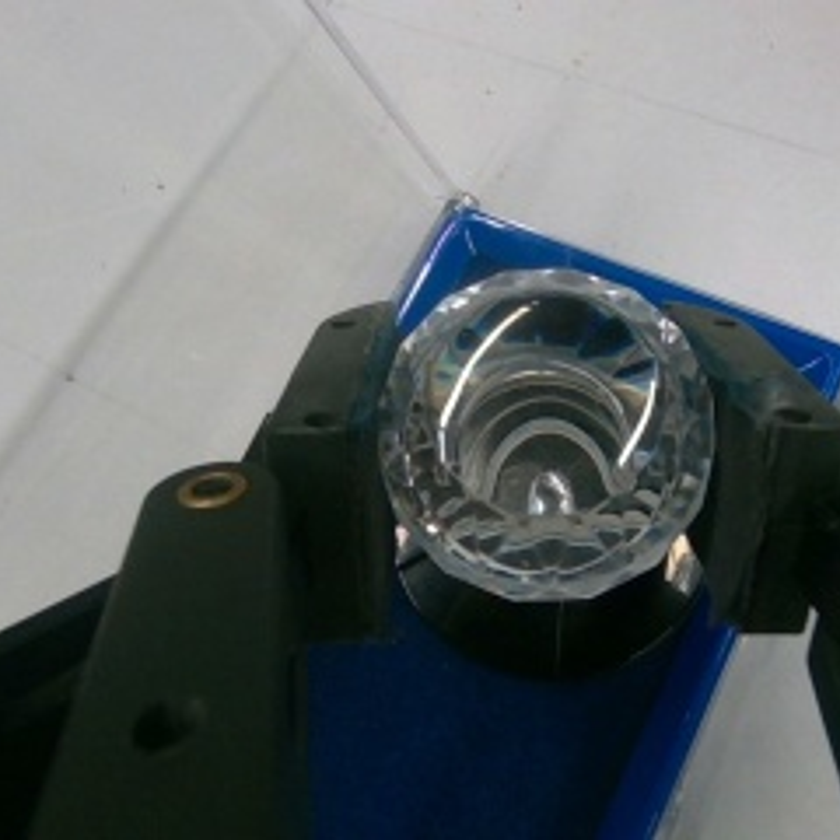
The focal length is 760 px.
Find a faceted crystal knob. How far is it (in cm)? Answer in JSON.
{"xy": [544, 400], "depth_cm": 10.0}
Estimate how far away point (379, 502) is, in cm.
9.0
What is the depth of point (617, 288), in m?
0.102
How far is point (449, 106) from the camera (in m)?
0.186
